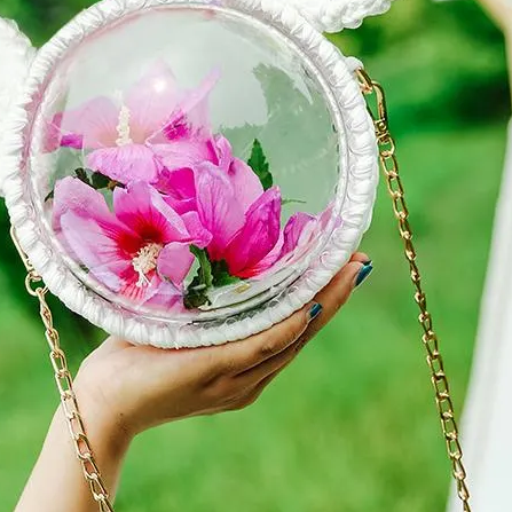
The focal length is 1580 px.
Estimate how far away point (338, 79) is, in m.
0.811
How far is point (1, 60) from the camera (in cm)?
85.2
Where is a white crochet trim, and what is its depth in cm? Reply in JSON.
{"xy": [343, 121], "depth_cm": 81.3}
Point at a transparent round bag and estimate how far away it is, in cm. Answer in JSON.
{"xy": [164, 104], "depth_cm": 77.4}
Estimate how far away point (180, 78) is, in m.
0.783
